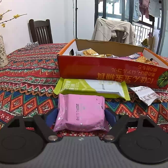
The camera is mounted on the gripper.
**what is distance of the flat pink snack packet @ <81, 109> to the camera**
0.135m.

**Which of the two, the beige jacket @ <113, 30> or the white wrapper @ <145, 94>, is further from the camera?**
Looks like the beige jacket.

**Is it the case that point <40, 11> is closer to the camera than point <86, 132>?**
No.

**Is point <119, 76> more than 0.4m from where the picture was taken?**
No.

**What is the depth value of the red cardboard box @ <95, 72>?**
Roughly 0.209m.

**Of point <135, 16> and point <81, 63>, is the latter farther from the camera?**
No.

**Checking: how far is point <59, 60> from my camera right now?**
Depth: 0.199m.

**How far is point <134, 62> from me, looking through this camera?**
Somewhere near 0.182m.

